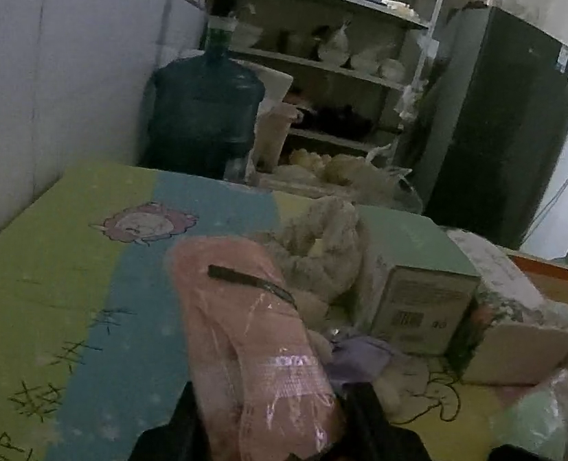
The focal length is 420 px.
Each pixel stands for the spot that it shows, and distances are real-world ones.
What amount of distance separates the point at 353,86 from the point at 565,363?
203.9cm

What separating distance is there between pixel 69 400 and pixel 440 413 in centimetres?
20.5

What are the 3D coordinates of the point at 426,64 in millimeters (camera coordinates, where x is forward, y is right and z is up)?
(2111, 772, 936)

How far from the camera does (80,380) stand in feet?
0.611

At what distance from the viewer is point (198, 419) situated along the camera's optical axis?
3.65 inches

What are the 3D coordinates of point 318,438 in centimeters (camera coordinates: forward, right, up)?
(9.4, 0.9, -5.1)

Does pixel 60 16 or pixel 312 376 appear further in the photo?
pixel 60 16

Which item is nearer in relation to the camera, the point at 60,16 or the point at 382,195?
the point at 60,16

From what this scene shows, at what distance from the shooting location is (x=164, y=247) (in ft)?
1.050

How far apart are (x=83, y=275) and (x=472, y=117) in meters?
1.932

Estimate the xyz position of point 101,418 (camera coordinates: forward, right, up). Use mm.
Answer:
(169, -86, -86)

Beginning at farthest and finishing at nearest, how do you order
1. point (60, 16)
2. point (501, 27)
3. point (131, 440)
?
point (501, 27)
point (60, 16)
point (131, 440)

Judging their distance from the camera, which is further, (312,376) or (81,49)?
(81,49)

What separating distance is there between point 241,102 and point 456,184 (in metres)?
1.374

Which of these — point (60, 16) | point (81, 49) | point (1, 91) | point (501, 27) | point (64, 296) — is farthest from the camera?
point (501, 27)

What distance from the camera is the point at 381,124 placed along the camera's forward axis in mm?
2100

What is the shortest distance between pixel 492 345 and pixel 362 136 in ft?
6.277

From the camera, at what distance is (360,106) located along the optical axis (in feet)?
7.042

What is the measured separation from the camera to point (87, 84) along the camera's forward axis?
49.2 cm

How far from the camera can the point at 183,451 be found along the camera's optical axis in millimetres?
80

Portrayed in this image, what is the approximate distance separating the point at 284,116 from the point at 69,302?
48.81 inches

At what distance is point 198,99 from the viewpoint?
0.914 metres

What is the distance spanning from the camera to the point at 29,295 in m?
0.234
